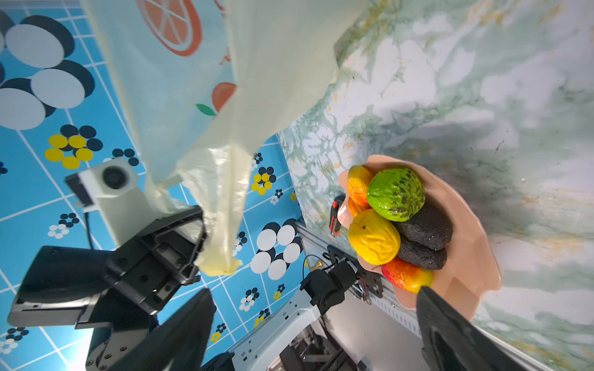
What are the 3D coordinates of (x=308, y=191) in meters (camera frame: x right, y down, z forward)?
(-0.014, 0.032, 0.639)

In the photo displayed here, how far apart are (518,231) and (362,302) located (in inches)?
18.89

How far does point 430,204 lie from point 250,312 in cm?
75.3

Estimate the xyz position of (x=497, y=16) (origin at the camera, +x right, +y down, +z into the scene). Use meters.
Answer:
(0.170, -0.144, 0.192)

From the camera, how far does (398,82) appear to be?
29.1 centimetres

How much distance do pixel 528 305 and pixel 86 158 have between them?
868mm

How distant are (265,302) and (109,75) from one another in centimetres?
80.7

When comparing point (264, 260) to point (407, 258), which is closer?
point (407, 258)

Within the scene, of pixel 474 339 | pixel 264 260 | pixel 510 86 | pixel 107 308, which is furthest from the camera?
pixel 264 260

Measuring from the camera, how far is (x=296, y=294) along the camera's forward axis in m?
0.50

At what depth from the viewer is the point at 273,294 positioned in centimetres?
81.7

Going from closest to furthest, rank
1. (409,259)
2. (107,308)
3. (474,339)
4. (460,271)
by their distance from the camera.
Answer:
1. (474,339)
2. (107,308)
3. (460,271)
4. (409,259)

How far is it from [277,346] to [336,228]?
0.27m

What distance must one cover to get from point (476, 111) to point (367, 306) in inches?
21.82

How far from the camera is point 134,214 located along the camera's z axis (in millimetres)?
217

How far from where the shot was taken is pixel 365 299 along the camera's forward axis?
545mm

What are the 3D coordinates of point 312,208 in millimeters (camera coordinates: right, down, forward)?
(-1, 82, 658)

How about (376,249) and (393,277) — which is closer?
(376,249)

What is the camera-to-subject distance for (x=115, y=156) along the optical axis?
520 millimetres

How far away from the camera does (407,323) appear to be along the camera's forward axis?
0.48m

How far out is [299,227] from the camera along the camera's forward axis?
32.59 inches

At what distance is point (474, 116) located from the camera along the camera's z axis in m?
0.23

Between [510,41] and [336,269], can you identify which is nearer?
[510,41]
